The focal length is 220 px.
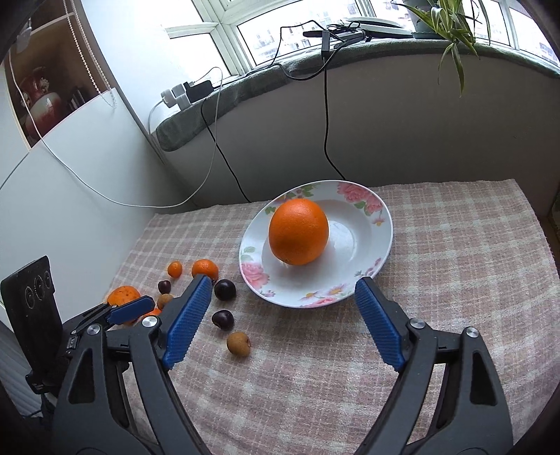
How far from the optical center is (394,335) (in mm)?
65

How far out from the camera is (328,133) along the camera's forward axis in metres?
0.378

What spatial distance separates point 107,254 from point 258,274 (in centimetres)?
44.7

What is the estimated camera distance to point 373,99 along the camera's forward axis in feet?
0.999

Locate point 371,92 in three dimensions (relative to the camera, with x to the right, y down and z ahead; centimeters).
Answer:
(15.3, -21.9, 29.6)

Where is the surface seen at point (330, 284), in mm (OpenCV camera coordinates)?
(48, 61, 200)

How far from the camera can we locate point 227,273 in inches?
11.31

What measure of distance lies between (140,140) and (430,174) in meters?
0.748

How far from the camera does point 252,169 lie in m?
0.489

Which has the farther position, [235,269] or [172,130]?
[172,130]

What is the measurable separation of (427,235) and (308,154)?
0.288 meters

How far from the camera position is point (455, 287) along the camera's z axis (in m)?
0.153

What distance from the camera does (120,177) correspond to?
44.9 cm

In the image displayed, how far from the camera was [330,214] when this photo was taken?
0.903ft

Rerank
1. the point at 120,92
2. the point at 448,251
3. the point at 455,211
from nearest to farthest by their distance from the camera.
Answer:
1. the point at 448,251
2. the point at 455,211
3. the point at 120,92

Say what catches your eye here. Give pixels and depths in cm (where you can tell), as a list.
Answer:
- flowered white plate (371, 245): 20.9 cm
- white cabinet (87, 146)
- big orange (298, 236): 20.2 cm

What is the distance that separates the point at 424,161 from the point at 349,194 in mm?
231

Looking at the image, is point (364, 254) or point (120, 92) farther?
point (120, 92)
